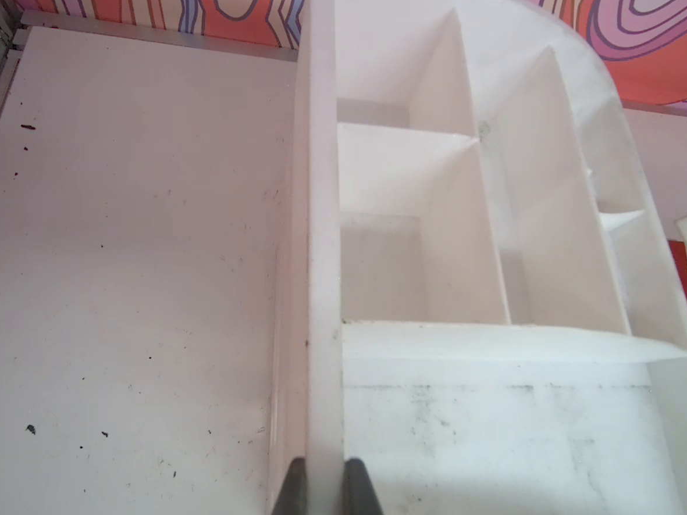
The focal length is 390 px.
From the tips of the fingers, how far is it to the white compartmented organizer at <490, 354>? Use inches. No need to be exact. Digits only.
3
